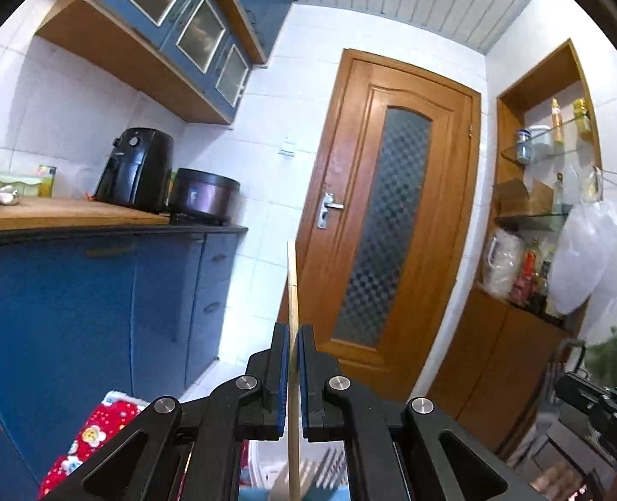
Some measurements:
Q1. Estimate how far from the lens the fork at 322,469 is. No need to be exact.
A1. 140 mm

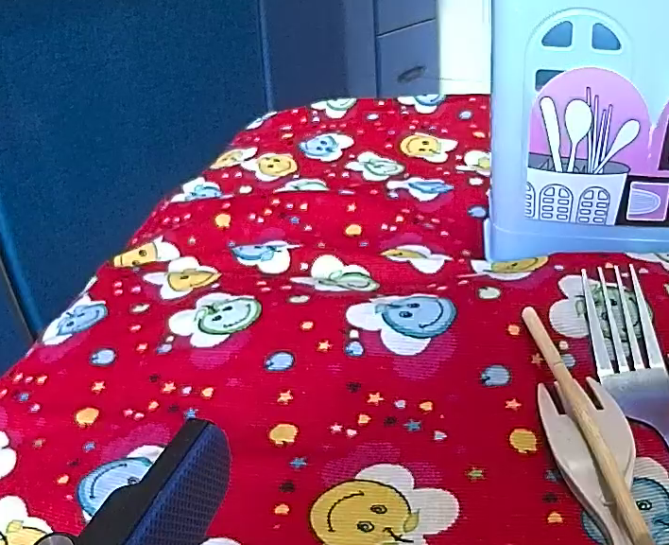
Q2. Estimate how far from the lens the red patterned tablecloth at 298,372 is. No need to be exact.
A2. 200 mm

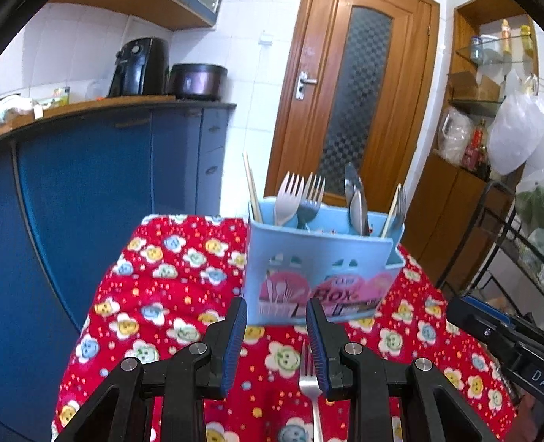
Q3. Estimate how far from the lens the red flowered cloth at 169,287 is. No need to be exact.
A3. 289 mm

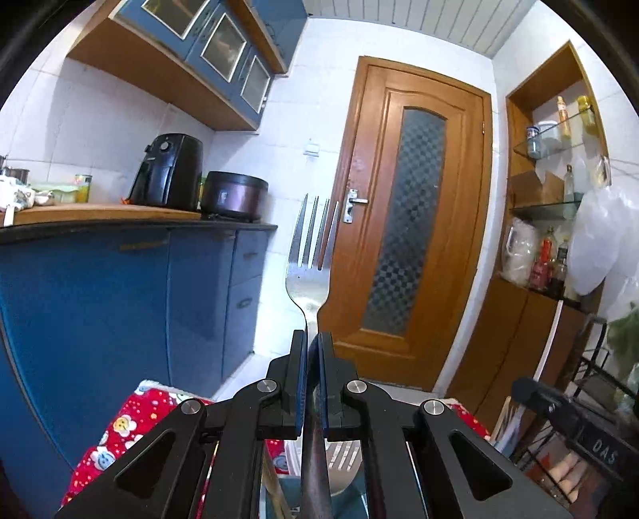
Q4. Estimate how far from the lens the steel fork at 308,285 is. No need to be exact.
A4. 137 mm

